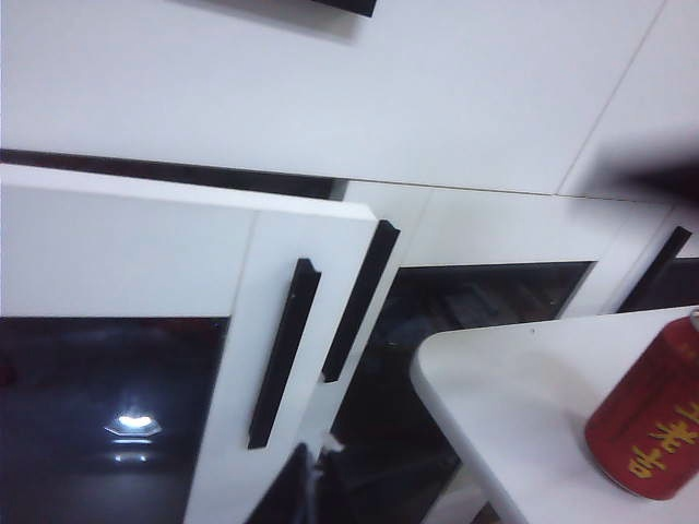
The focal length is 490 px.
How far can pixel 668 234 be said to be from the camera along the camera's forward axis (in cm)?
57.7

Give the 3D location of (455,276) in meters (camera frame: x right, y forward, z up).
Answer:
(0.086, 0.437, -0.012)

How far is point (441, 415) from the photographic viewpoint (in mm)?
334

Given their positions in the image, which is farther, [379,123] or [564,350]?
[564,350]

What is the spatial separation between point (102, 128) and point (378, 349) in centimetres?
29.2

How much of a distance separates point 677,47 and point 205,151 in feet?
1.209

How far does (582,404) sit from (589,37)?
10.48 inches

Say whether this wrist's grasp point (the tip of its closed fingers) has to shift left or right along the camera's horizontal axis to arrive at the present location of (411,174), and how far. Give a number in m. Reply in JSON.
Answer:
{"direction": "right", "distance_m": 0.045}

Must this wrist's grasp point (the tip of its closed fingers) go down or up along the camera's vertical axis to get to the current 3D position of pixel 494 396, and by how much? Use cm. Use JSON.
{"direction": "down", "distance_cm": 5.9}

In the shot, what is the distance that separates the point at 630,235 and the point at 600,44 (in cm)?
25.8

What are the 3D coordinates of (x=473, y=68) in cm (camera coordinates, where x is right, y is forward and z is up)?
(7.1, 30.8, 12.1)

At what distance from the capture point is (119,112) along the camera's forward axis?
231 millimetres

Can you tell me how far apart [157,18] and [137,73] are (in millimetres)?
26

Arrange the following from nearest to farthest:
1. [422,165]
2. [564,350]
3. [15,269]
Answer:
[15,269], [422,165], [564,350]

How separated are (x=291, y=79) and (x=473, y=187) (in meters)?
0.172

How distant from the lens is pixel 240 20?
0.760ft

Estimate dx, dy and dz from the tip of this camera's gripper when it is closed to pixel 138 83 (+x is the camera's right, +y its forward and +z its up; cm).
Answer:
(-9.1, 13.2, 12.0)

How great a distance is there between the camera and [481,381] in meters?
0.369

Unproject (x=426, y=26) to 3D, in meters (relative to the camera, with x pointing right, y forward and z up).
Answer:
(0.038, 0.277, 0.132)

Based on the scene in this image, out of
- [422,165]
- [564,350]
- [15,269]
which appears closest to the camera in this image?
[15,269]

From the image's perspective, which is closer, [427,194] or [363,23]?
[363,23]

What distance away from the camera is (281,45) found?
247mm

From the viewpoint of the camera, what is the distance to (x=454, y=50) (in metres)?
0.295

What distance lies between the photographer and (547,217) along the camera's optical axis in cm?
44.4

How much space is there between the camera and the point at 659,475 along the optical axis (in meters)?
0.297

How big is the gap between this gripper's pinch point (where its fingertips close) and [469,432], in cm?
25.1
